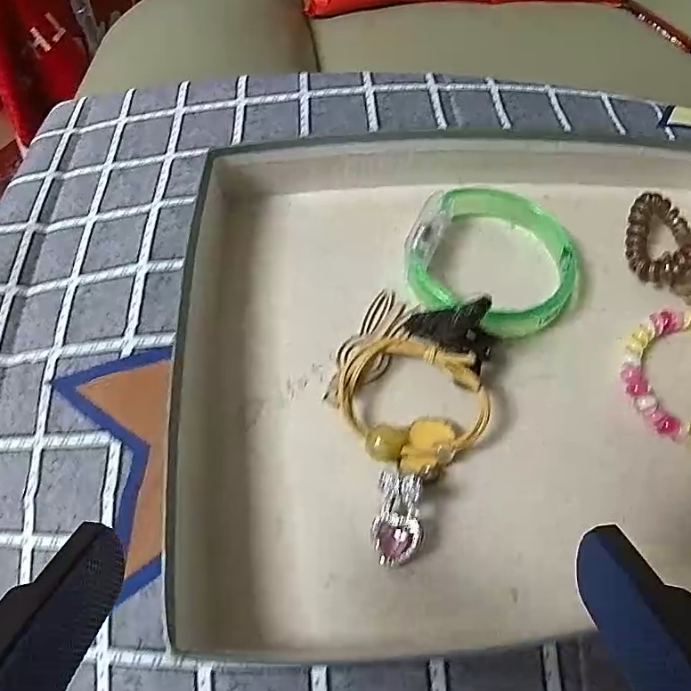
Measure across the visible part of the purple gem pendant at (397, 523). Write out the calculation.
Physical span: about 3.3 cm
Edges: (397, 470), (397, 565)
Span in the image = 565 - 470 = 95 px
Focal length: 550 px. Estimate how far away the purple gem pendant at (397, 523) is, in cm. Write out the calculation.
Depth = focal length * physical span / span in the image = 550 * 3.3 / 95 = 19.1 cm
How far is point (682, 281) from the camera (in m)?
0.228
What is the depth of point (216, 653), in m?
0.145
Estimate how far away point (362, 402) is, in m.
0.204
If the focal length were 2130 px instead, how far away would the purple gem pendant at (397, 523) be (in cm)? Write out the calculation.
Depth = focal length * physical span / span in the image = 2130 * 3.3 / 95 = 74.0 cm
